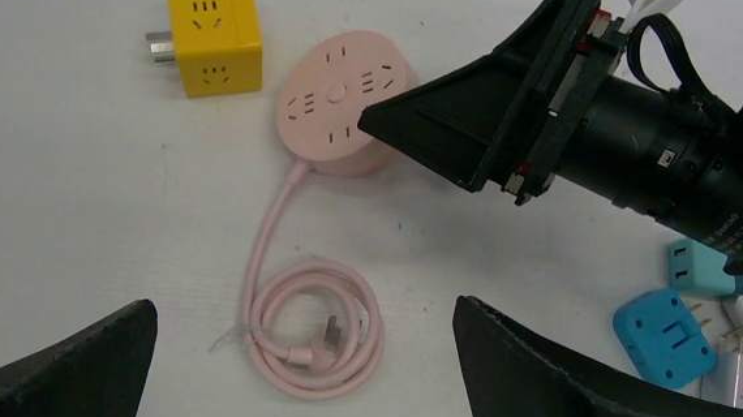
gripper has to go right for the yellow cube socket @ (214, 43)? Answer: No
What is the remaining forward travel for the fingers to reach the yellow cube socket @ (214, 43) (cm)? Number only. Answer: 23.2
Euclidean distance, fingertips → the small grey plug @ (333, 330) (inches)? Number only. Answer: 7.9
